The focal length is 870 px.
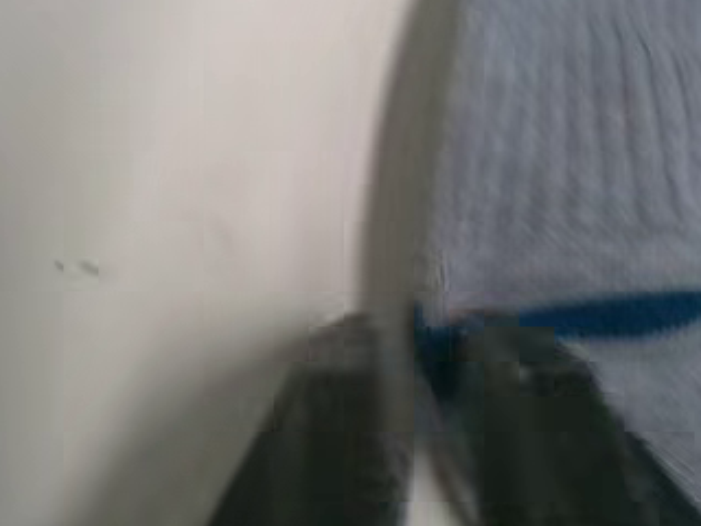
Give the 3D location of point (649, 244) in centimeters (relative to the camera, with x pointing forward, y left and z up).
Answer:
(11.1, -3.8, 0.2)

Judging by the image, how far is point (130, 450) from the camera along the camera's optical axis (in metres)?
0.10

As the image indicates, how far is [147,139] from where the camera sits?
0.11 metres

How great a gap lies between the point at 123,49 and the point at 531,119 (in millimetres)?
55

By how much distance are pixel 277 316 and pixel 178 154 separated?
0.03 m

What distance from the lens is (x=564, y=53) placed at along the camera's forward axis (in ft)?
0.39

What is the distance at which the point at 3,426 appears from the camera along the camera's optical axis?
94 millimetres

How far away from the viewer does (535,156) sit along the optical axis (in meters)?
0.11

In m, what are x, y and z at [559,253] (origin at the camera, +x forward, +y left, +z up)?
(0.108, -0.026, 0.001)

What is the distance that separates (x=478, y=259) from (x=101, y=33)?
0.06 meters

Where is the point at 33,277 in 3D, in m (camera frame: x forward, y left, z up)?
(0.100, 0.037, -0.002)

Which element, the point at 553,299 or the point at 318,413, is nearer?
the point at 318,413

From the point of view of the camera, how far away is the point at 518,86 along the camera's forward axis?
0.12 meters

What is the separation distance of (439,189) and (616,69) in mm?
31

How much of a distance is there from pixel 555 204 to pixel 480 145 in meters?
0.01

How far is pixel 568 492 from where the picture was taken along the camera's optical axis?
67 millimetres

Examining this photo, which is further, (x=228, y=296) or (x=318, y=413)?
(x=228, y=296)

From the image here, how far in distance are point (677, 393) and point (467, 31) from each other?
5.5 cm

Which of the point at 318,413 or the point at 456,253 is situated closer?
the point at 318,413

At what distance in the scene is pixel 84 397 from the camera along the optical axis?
9.8 cm

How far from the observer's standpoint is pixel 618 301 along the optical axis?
0.11 m
